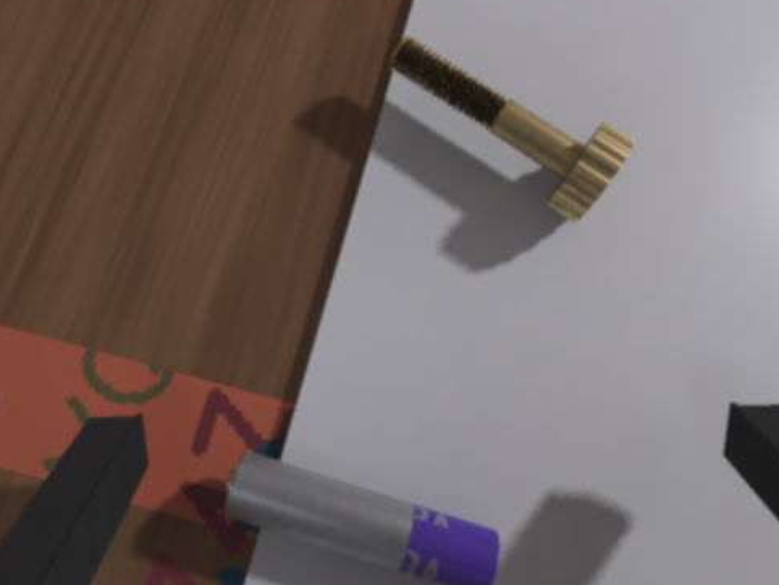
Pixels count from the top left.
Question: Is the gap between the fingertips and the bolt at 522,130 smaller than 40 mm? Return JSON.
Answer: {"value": false}

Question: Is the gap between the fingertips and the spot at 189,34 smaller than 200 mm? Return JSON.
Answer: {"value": true}

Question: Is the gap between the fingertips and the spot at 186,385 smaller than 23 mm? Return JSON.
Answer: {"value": false}

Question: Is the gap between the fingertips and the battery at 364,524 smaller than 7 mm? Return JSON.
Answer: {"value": false}

